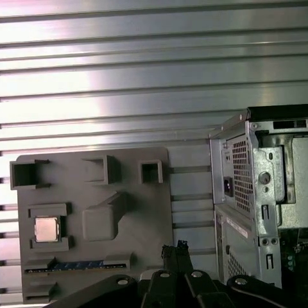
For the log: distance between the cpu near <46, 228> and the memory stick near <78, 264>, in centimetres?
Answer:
6.7 centimetres
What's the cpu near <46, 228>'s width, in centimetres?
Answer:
3.3 centimetres
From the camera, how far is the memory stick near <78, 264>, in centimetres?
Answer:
34.8 centimetres
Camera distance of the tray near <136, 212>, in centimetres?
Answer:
36.3 centimetres
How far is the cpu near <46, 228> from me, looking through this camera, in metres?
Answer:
0.348 metres
